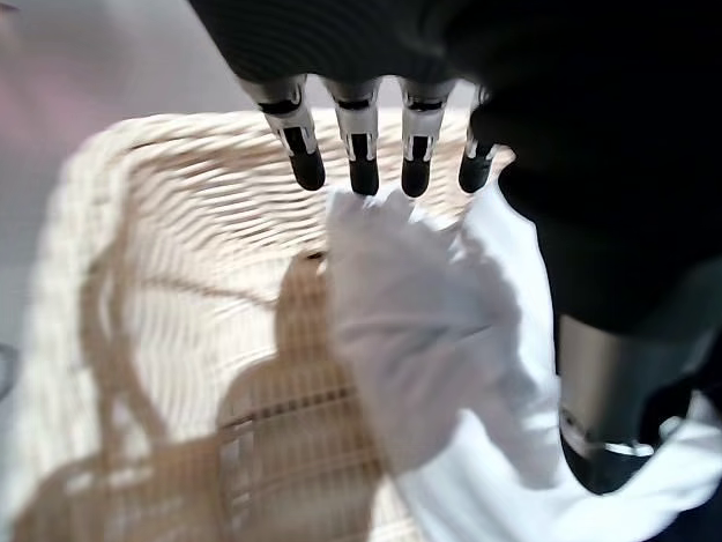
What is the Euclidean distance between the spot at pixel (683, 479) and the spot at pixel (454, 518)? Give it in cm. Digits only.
10.5

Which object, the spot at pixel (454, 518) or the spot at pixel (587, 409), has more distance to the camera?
spot at pixel (454, 518)

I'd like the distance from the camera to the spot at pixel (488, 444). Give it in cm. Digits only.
15.7

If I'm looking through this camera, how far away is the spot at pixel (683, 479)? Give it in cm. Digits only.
15.4

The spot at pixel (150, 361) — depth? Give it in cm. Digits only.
14.6

